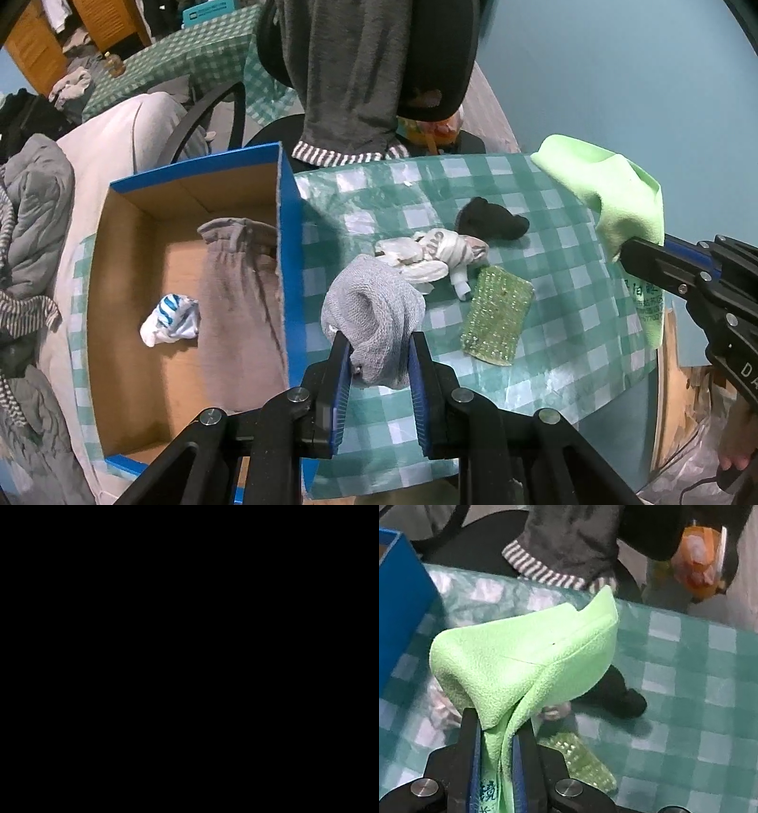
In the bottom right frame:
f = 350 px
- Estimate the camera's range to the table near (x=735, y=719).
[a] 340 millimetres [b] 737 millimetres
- a
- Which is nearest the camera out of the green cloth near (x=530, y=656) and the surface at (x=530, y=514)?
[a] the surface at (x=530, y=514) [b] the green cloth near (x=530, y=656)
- b
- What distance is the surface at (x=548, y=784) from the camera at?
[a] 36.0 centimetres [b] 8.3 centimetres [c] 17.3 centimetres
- b
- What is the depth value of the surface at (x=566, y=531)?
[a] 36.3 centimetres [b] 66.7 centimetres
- b
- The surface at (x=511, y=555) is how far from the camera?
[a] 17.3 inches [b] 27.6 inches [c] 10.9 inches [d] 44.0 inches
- b
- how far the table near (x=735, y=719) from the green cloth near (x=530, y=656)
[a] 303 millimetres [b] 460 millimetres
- a
